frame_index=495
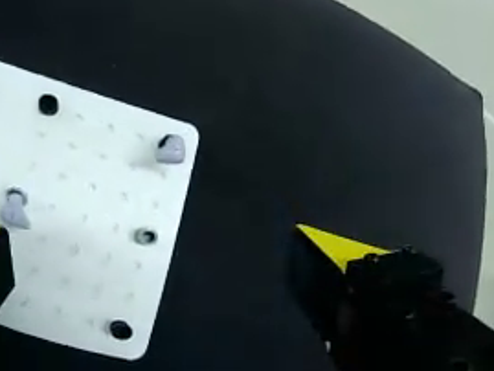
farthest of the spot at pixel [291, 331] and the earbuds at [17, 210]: the spot at pixel [291, 331]
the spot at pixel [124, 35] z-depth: 9.9 in
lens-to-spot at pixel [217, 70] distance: 11.0 in
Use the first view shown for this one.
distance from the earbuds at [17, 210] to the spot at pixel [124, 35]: 5.8 in
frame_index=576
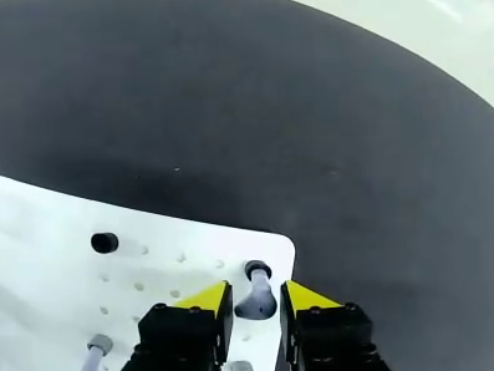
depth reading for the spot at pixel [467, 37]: 6.4 in
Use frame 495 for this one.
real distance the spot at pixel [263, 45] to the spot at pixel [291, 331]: 8.9 in
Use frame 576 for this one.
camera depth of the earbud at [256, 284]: 4.2 in
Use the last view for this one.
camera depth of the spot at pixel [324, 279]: 5.7 in
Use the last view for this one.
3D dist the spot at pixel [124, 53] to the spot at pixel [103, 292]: 5.9 in
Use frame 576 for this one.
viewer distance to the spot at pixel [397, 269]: 6.0 in
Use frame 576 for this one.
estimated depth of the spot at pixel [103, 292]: 4.7 in
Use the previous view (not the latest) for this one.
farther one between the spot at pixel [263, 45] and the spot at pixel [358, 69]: the spot at pixel [358, 69]
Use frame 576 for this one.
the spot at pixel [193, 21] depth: 6.3 in
